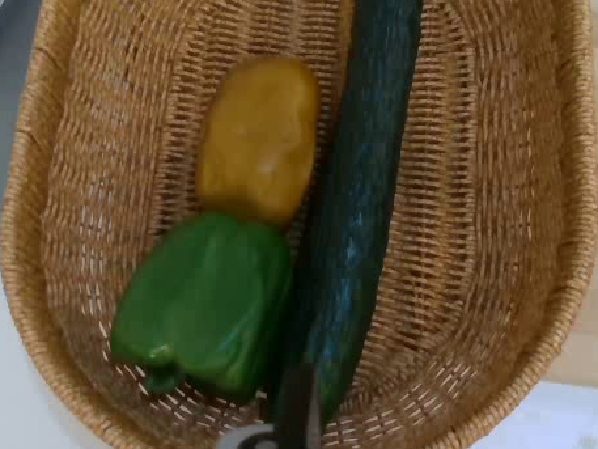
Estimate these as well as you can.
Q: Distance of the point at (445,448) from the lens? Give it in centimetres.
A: Close to 31.6 centimetres.
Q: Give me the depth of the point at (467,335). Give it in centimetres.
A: The point at (467,335) sits about 38.5 centimetres away.
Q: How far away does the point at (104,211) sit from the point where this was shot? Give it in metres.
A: 0.420 metres.
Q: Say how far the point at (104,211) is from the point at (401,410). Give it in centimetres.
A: Around 18.4 centimetres.
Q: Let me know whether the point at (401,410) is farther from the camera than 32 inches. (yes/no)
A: no
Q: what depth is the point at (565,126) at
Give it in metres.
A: About 0.369 metres.
